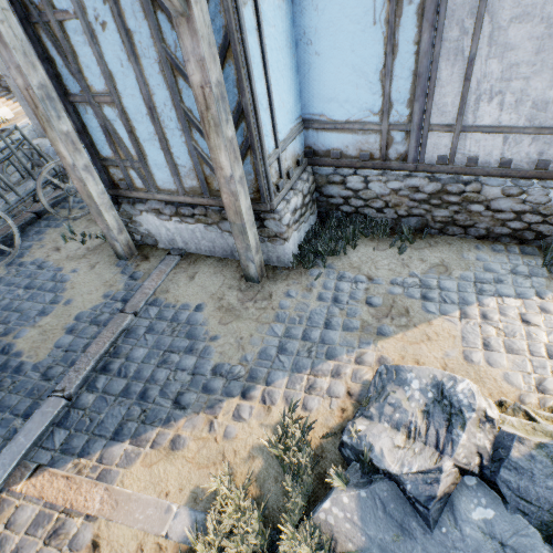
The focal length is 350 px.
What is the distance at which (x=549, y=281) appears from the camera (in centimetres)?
474

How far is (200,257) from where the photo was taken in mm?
6408

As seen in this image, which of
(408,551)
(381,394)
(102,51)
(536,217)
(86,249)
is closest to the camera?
(408,551)

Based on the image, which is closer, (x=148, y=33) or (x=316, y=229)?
(x=148, y=33)

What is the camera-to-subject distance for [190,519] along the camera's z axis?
10.5 feet

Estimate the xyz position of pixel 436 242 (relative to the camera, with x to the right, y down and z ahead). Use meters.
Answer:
(2.67, -0.54, 5.76)

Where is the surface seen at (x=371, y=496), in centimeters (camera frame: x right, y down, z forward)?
(79, 184, 277)

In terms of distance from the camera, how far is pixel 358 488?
284 centimetres

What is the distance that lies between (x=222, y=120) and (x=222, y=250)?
246cm

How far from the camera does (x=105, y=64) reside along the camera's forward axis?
16.0 ft

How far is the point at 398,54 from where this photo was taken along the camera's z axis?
479cm

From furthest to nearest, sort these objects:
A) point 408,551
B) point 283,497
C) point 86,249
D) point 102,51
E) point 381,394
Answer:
point 86,249 → point 102,51 → point 381,394 → point 283,497 → point 408,551

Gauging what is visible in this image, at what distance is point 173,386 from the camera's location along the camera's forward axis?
4392 millimetres

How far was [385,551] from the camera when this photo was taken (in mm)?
2537

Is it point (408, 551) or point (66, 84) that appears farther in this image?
point (66, 84)

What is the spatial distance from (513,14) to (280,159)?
3.17 m

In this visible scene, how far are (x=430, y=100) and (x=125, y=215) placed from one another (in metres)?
5.24

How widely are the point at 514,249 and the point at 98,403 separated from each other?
6.31 metres

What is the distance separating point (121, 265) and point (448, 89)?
5.84 m

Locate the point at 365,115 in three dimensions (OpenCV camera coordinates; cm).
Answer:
(136, -239, 542)

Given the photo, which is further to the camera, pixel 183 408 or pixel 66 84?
pixel 66 84

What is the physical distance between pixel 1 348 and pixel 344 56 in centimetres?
639

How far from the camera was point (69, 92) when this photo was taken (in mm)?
5389
